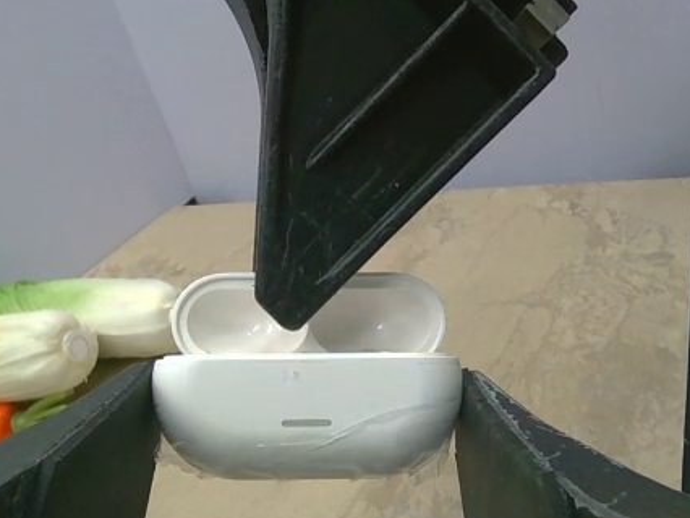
Prompt: What's the distance to the surface at [421, 81] from the camera position?
[A] 147 millimetres
[B] 89 millimetres
[C] 53 millimetres
Response: [A] 147 millimetres

Prompt: Kindly provide the distance between the white charging case seen at [300, 410] and the surface at [421, 81].
[A] 79 millimetres
[B] 145 millimetres
[C] 267 millimetres
[D] 492 millimetres
Response: [A] 79 millimetres

Prompt: How much distance lies between the surface at [543, 62] and the surface at [353, 88], point to point?
[A] 87 millimetres
[B] 182 millimetres
[C] 42 millimetres
Response: [C] 42 millimetres

Prompt: Please tell me the depth of the white charging case seen at [300, 410] as seen from the camera.
[A] 125 millimetres
[B] 60 millimetres
Response: [A] 125 millimetres

Prompt: Estimate the distance from the camera to the surface at [543, 62].
[A] 137 millimetres
[B] 240 millimetres
[C] 79 millimetres
Response: [A] 137 millimetres

